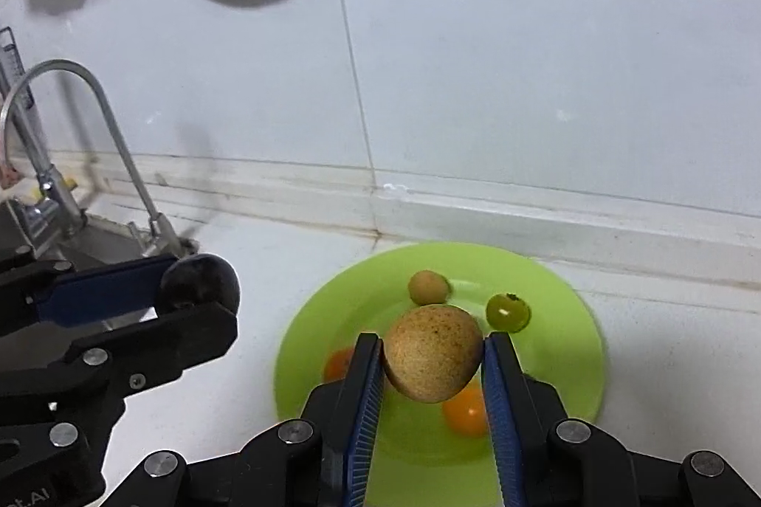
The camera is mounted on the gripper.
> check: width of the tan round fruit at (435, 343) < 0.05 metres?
Yes
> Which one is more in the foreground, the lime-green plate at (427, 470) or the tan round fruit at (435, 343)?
The tan round fruit
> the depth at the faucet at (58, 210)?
0.491 metres
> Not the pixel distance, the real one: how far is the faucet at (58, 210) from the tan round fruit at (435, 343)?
0.659 metres
